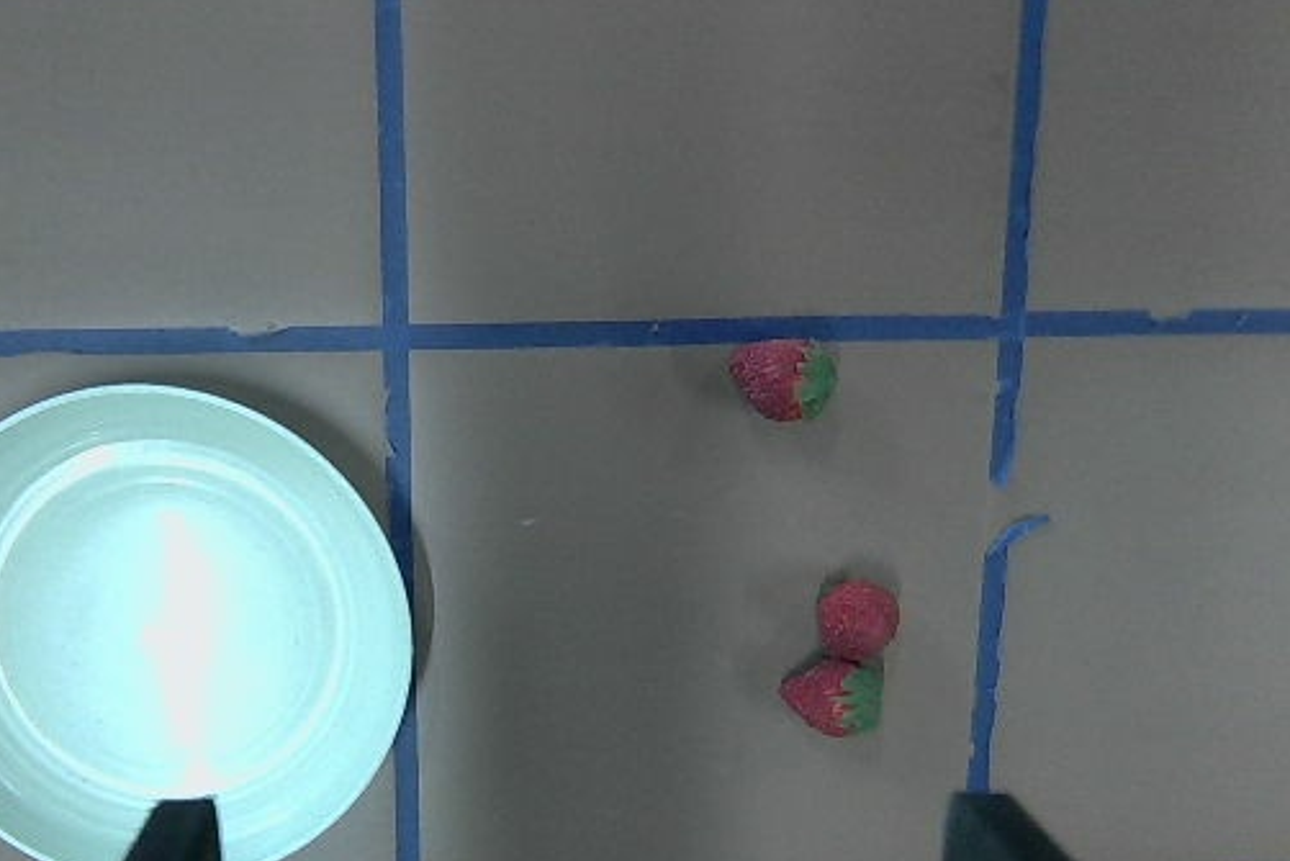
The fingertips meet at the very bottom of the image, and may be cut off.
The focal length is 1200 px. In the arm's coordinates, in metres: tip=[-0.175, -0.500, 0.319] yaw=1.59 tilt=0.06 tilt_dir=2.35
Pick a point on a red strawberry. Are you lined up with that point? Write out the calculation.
Red strawberry: pixel (785, 376)
Spot straight below the gripper: (506, 503)
Gap right in the picture ≈ 0.100 m
Gap up in the picture ≈ 0.049 m
Picture right, in the arm's axes = (cos(yaw), sin(yaw)) = (cos(1.59), sin(1.59)) = (-0.019, 1.000)
Picture up, in the arm's axes = (-sin(yaw), cos(yaw)) = (-1.000, -0.019)
Move = gap right × picture right + gap up × picture up = 0.100 × (-0.019, 1.000) + 0.049 × (-1.000, -0.019) = (-0.051, 0.099) m
New position = tip + move = (-0.175, -0.500) + (-0.051, 0.099) = (-0.226, -0.401) m
Distance to move = √((-0.051)² + 0.099²) = 0.111 m
Lined up (within 0.02 m)? 0.111 ≥ 0.02, so no
